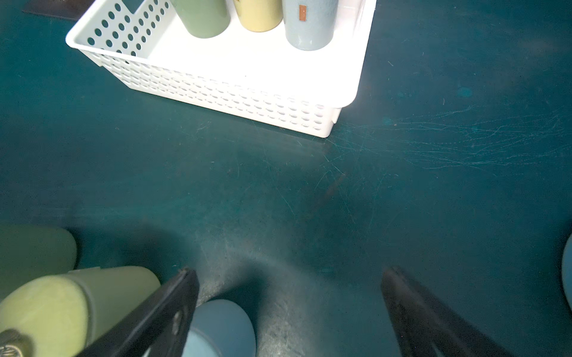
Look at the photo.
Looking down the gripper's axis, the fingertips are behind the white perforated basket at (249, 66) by 29.0 centimeters.
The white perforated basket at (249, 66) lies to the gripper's left.
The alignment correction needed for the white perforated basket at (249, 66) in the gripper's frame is 6.0 centimeters left and 8.5 centimeters up.
